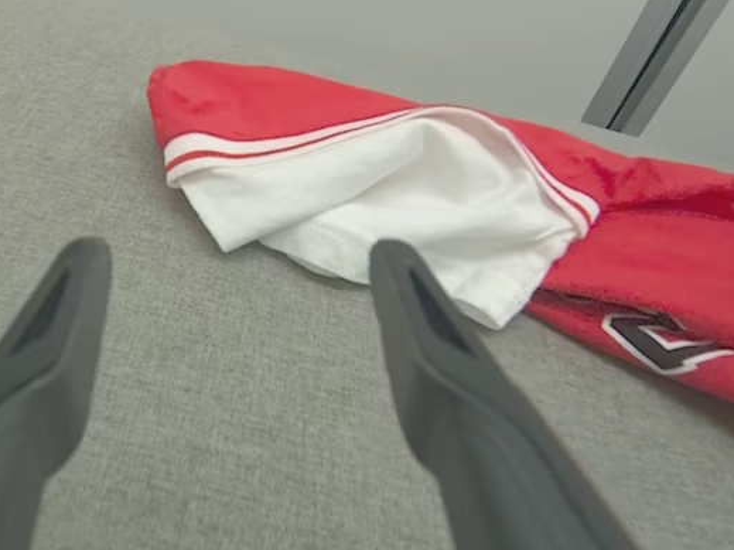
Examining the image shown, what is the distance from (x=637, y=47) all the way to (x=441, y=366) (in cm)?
69.7

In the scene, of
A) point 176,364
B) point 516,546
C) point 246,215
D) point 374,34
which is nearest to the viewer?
point 516,546

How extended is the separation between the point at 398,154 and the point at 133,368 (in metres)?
0.109

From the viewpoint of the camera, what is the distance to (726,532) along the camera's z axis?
20.9 centimetres

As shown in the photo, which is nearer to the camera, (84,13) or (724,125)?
(84,13)

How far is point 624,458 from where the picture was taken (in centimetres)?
21.7

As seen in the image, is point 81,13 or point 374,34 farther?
point 374,34

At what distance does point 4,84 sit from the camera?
0.272m

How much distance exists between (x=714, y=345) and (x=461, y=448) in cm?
18.4

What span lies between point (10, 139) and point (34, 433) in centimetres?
20.9

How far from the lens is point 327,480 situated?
18.1 cm

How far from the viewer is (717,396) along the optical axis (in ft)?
0.760

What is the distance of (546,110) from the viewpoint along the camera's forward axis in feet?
2.407

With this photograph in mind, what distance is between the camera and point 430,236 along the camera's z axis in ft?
0.755

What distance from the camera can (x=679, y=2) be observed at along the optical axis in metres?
0.663

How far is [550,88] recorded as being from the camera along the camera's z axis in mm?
719

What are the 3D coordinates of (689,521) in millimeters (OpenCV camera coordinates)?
(87, 67, 208)

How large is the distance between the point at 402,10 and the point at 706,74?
30.1 cm

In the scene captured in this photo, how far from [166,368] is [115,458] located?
0.031 metres

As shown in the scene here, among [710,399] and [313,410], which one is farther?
[710,399]

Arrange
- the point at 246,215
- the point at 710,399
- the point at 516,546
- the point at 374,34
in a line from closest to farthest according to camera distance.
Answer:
the point at 516,546 → the point at 246,215 → the point at 710,399 → the point at 374,34

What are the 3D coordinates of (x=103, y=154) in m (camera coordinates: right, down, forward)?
(-0.101, -0.046, 0.250)

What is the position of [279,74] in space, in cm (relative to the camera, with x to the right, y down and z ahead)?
(-3.4, -7.9, 26.6)
